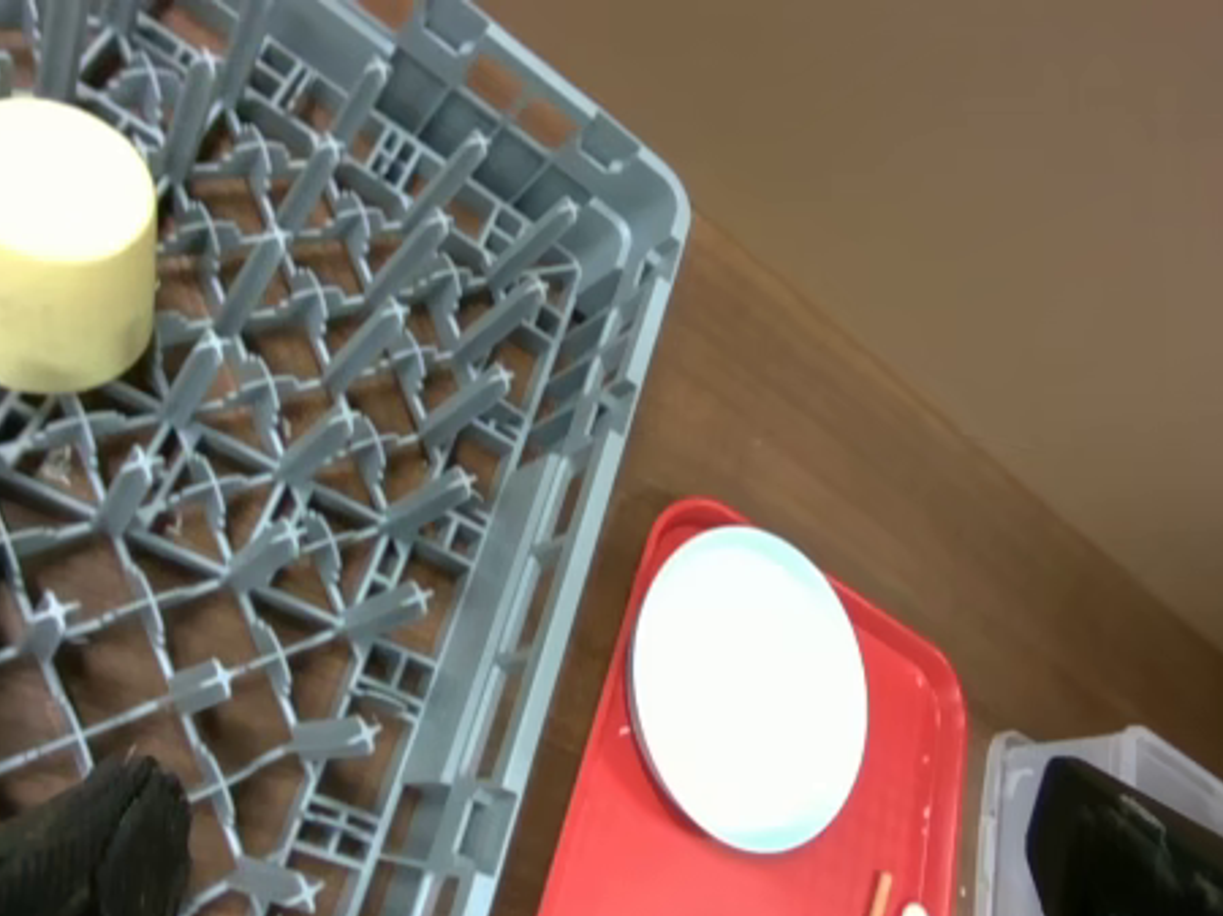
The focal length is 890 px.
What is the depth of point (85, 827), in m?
0.078
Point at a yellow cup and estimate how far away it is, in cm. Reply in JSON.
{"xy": [39, 235], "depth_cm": 26.2}
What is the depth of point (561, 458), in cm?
41.5
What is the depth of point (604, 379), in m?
0.425
